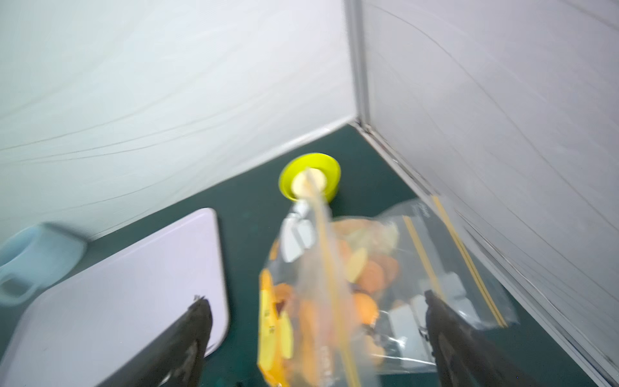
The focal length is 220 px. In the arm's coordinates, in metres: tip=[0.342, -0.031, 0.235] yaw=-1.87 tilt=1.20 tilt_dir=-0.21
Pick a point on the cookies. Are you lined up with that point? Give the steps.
Cookies: at (366, 268)
Spot straight below the gripper: (363, 367)
Error right in the image ≈ 0.021 m
Error up in the image ≈ 0.103 m
Image right, in the arm's axes = (cos(yaw), sin(yaw)) = (cos(-1.87), sin(-1.87)) = (-0.295, -0.956)
Image up, in the arm's axes = (-sin(yaw), cos(yaw)) = (0.956, -0.295)
Move = error right × image right + error up × image up = 0.021 × (-0.295, -0.956) + 0.103 × (0.956, -0.295) = (0.092, -0.050) m
Target = tip + move = (0.342, -0.031) + (0.092, -0.050) = (0.434, -0.081) m
Distance to move = √(0.092² + (-0.050)²) = 0.105 m
Lined up (within 0.02 m)? 0.105 ≥ 0.02, so no
